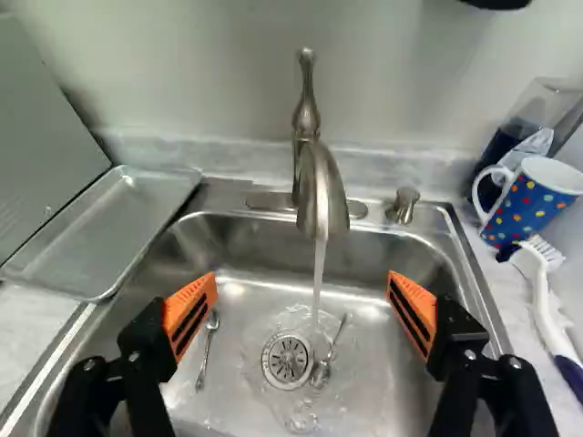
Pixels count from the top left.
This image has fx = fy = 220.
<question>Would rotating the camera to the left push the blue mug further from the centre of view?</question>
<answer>yes</answer>
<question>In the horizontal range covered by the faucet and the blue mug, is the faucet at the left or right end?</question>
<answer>left</answer>
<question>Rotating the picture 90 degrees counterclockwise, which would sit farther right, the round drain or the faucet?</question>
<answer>the round drain</answer>
